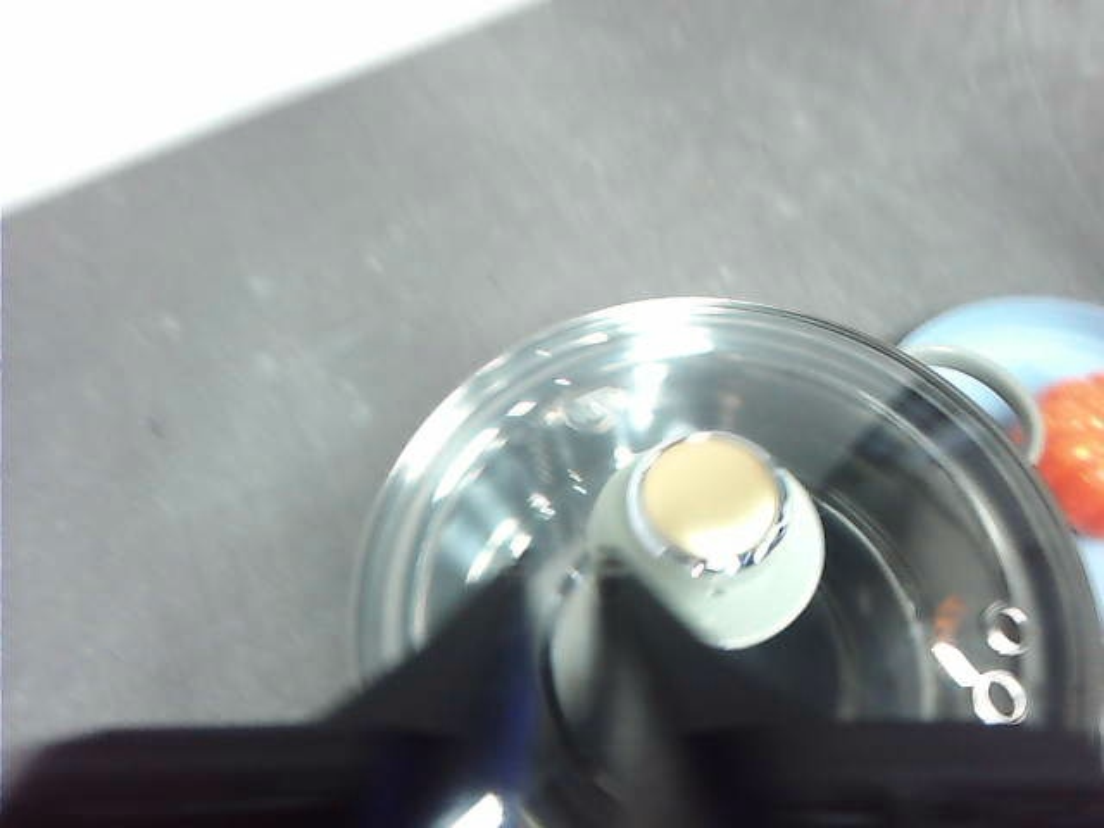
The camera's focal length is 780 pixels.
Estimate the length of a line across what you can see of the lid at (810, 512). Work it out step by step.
True size ≈ 23.5 cm
Edges: (392, 473), (1067, 536)
Size in pixels = √((1067 - 392)² + (536 - 473)²) = 678 px
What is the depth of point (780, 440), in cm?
33.2
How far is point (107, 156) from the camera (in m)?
0.643
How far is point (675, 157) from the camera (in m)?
0.582
